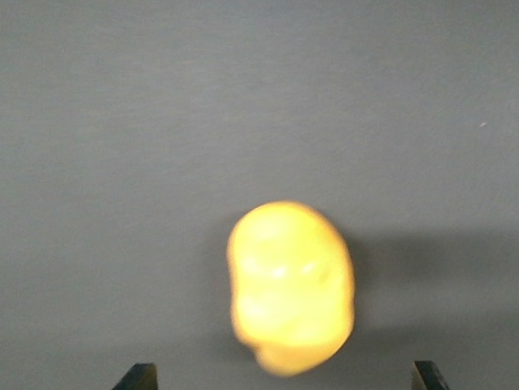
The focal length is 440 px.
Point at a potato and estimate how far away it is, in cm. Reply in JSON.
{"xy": [291, 288], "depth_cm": 22.3}
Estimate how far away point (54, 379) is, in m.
0.275
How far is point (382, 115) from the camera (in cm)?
25.9
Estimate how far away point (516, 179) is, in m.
0.264
